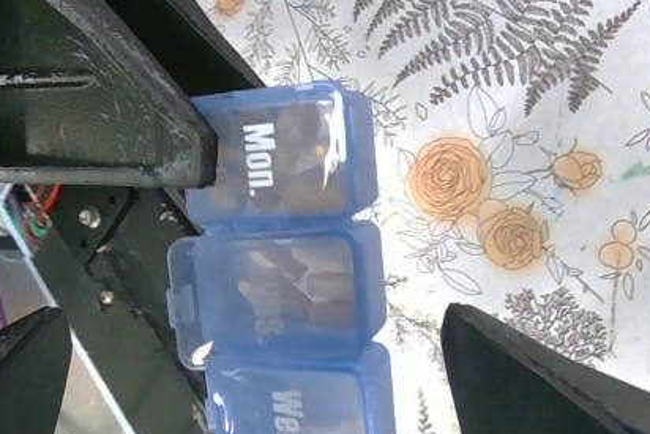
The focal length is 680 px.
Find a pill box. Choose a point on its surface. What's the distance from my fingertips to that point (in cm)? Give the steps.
Where the fingertips would meet: pixel (255, 319), depth ~ 14.9 cm
Pill box: pixel (295, 168), depth ~ 13.9 cm
Forward = object depth - fingertip depth = 13.9 - 14.9 = -1.0 cm
Right of the fingertips ~ 0.8 cm
Down from the fingertips ~ -3.2 cm
Total distance = sqrt(forward**2 + right**2 + down**2) = sqrt((-1.0)**2 + 0.8**2 + (-3.2)**2) = 3.4 cm
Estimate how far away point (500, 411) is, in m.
0.114
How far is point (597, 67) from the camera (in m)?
0.284
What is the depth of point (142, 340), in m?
0.433
